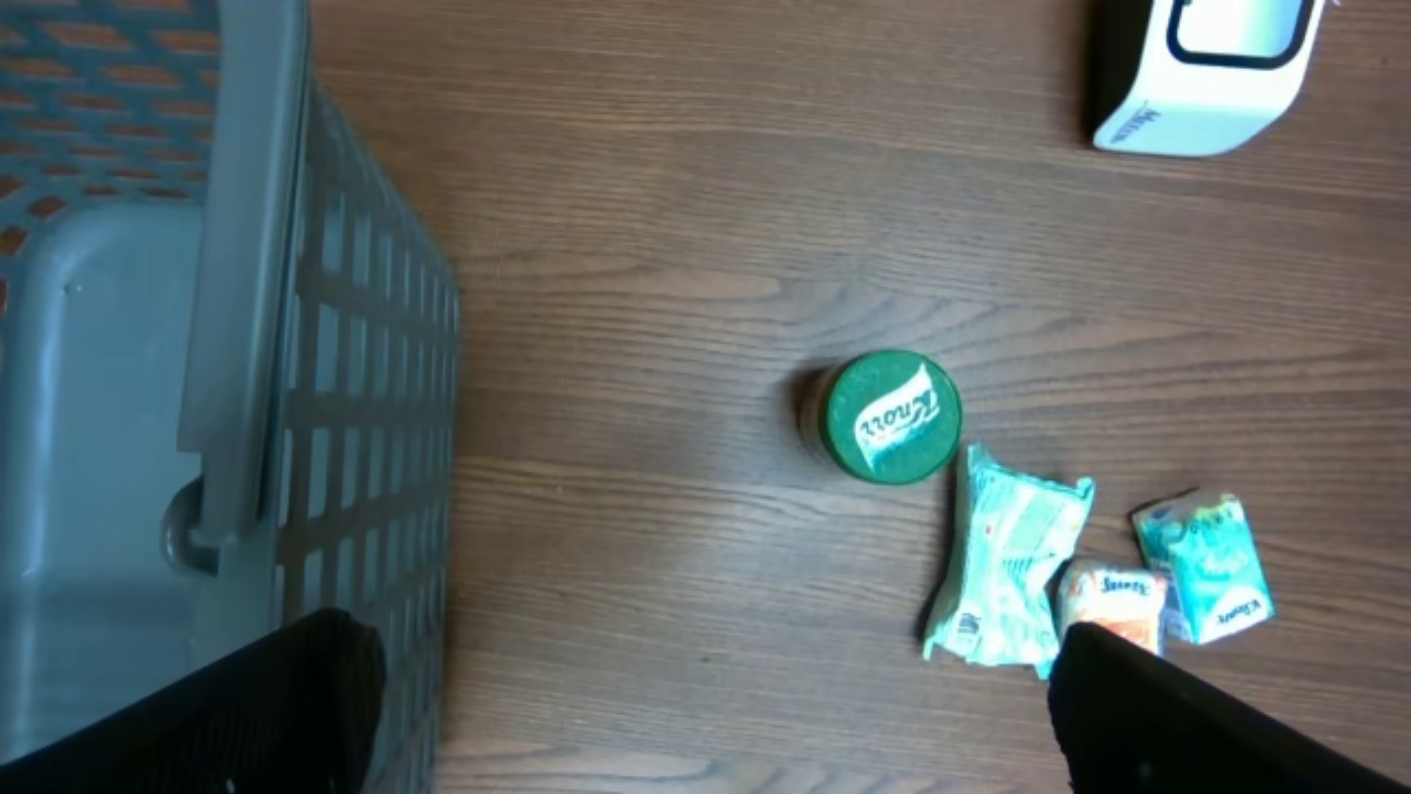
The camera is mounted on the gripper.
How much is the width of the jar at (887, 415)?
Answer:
Around 66 mm
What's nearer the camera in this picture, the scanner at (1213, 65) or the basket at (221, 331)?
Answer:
The basket
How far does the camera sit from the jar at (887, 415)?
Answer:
Around 335 mm
